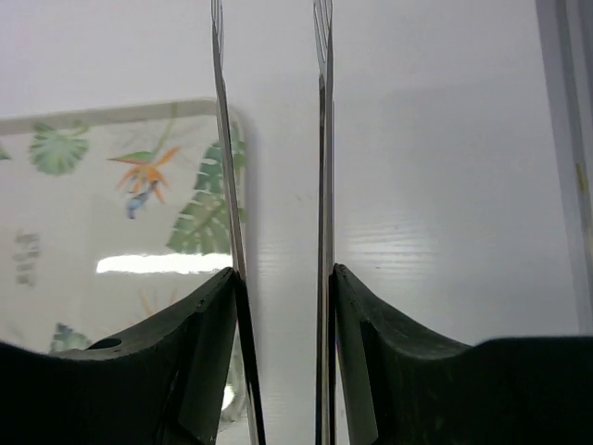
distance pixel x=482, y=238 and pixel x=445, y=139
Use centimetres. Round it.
Around 9 centimetres.

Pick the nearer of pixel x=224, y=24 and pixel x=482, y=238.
Pixel x=482, y=238.

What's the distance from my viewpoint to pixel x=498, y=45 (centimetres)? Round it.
Around 32 centimetres.

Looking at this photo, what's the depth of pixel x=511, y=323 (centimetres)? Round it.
Around 29 centimetres.

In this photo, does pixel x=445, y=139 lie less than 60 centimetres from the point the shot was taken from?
Yes.

